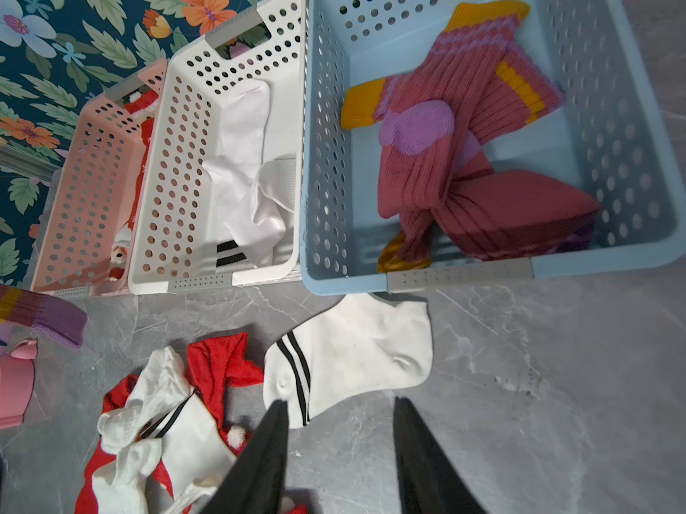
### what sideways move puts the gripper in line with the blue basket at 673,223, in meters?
0.161 meters to the right.

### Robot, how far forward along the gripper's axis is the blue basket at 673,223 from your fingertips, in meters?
0.066 meters.

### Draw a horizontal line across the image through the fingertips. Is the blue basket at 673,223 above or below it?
Above.

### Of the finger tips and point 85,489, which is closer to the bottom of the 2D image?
Point 85,489.

